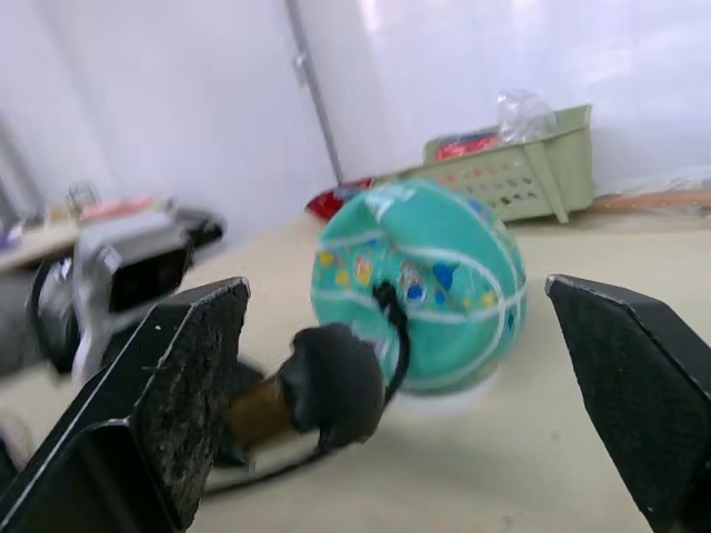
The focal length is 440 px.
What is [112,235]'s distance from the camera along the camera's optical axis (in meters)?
0.21

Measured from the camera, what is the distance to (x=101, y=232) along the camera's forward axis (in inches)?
8.15

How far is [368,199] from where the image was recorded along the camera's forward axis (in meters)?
0.34

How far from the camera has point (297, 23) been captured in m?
1.09

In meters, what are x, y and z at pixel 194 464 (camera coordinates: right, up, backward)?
(-0.027, -0.033, -0.071)

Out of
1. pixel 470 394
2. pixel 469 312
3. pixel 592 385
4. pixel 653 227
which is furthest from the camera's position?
pixel 653 227

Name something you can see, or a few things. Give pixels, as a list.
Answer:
- pump handle (333,384)

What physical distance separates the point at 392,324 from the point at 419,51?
2.515 feet

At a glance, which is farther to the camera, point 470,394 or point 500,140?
point 500,140

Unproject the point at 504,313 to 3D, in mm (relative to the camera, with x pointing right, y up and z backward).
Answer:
(99, -33, -288)

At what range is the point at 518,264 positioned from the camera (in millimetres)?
308

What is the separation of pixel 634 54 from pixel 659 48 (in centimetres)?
3.1

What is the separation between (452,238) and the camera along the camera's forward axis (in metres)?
0.29

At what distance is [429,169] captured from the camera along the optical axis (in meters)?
0.61

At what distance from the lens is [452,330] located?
284mm

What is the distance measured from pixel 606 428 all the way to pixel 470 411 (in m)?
0.26

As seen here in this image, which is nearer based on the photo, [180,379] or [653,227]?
[180,379]

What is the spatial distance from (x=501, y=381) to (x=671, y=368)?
0.30 meters
